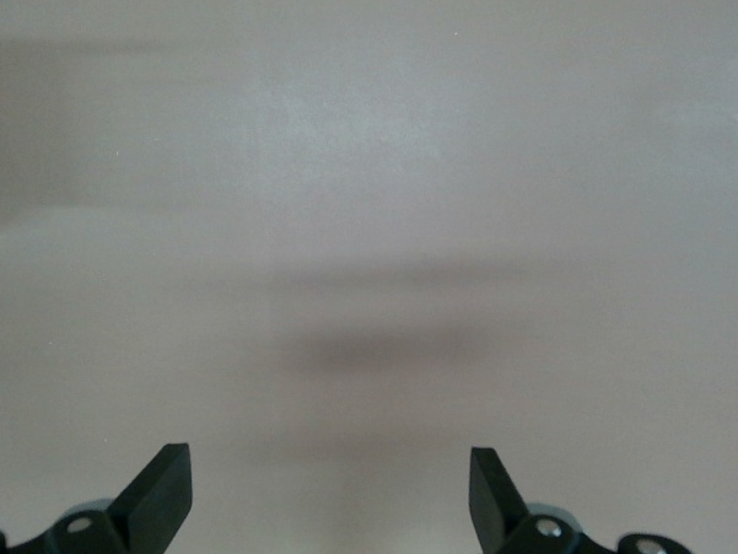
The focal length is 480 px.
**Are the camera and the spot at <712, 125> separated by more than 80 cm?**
No.

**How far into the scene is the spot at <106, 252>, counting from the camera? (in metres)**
Maybe 0.552 m.

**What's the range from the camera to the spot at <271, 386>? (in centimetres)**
Somewhere near 58.2 cm.

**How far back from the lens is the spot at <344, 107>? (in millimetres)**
Estimated at 529 mm.

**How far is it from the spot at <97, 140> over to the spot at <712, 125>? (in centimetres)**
Just about 69.4 cm.

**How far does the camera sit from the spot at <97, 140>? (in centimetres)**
I'd estimate 53.1 cm.

